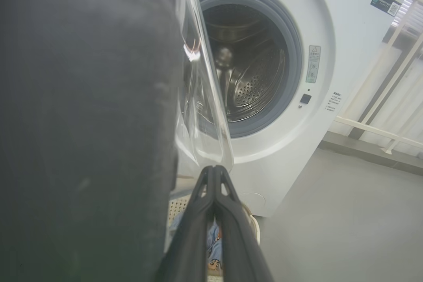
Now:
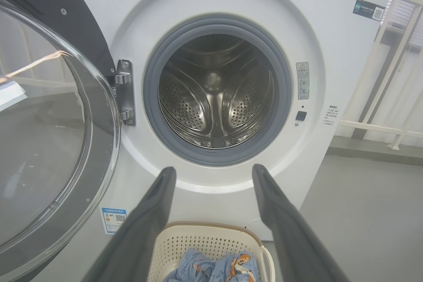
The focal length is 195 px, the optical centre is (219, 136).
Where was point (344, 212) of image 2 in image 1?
[329, 201]
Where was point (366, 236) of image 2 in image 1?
[346, 225]
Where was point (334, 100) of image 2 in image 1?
[339, 88]
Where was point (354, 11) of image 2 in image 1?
[371, 3]
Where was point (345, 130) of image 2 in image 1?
[343, 128]
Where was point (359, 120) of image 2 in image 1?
[359, 120]
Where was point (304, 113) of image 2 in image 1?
[309, 96]
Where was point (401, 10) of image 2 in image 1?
[418, 15]
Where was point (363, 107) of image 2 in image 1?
[365, 108]
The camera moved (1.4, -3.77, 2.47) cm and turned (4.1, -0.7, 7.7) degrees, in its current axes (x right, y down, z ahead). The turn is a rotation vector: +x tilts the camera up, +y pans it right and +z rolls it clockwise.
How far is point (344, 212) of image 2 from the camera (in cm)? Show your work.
In image 1: (329, 201)
Lens distortion: small
With the camera's turn undone = (329, 201) rotated by (-4.1, 0.7, -7.7) degrees = (344, 201)
Shift in y = 201 - 212 = -11 px
Pixels from centre = 201 - 136 = 65 px
Depth = (focal length * move down - pixels from centre * move ahead) / shift = (195 * (-3.77) - 65 * 2.47) / (-11) = (-735.15 - 160.55) / (-11) = -895.7 / (-11) = 81.4 cm
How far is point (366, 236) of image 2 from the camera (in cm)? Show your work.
In image 1: (346, 225)
Lens distortion: too large to triangulate
Depth by eye ~ 71.6 cm
